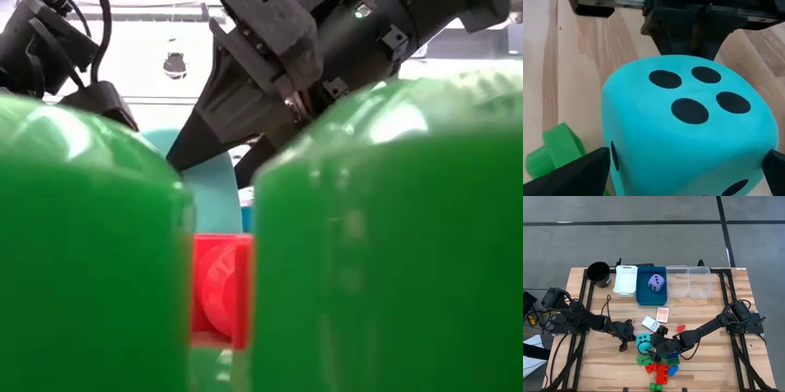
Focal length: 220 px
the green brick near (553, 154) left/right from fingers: 9.0 centimeters left
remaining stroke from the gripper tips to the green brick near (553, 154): 3.8 centimeters
